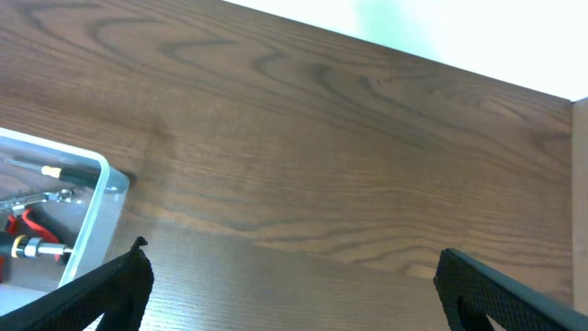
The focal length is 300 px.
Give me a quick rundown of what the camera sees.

A mostly bare brown wood-grain surface, with a pale open bin holding several hand tools at the left edge. Two black gripper fingers poke in from the bottom corners, and there's a bright white area along the top right.

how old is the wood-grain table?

Can't tell its age from a photo.

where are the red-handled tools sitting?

in the pale bin on the left

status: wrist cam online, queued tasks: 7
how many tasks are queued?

7 tasks

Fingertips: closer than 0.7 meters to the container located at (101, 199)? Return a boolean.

True

